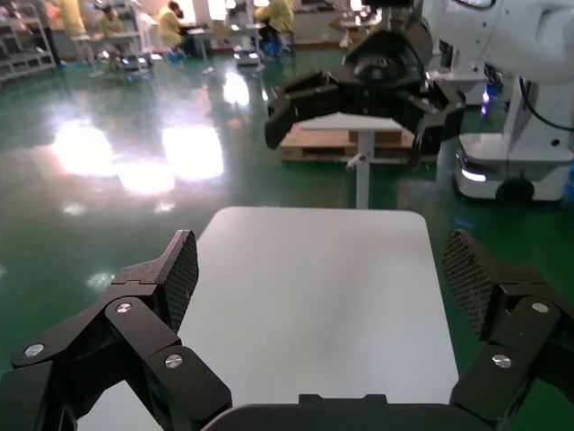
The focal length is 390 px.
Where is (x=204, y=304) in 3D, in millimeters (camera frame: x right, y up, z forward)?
(-155, -167, 728)

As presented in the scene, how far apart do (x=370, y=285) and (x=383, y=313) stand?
0.244 ft

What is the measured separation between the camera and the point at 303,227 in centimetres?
93.8

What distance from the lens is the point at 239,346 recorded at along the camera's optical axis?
0.657 metres

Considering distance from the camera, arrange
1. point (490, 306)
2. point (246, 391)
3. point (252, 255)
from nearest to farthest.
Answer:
point (490, 306), point (246, 391), point (252, 255)

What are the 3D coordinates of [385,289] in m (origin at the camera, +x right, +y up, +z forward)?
(0.198, -0.149, 0.781)

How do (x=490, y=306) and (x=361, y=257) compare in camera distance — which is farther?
(x=361, y=257)

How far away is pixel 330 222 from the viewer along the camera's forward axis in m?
0.961

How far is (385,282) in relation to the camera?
2.615 feet

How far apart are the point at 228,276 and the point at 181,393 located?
2.383 ft

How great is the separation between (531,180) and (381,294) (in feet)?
7.158

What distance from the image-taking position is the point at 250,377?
607 mm

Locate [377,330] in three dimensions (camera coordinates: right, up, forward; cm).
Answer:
(16.2, -20.7, 69.6)

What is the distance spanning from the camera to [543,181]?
7.955 feet

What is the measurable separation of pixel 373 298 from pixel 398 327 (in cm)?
7.7

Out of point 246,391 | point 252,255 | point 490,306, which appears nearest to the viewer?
point 490,306

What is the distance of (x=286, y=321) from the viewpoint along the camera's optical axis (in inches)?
27.64

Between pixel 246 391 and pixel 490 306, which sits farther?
pixel 246 391

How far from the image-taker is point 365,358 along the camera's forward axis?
2.117ft

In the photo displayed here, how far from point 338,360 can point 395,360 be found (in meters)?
0.095

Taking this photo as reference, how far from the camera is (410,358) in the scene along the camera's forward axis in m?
0.649

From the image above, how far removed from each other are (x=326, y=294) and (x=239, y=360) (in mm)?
218
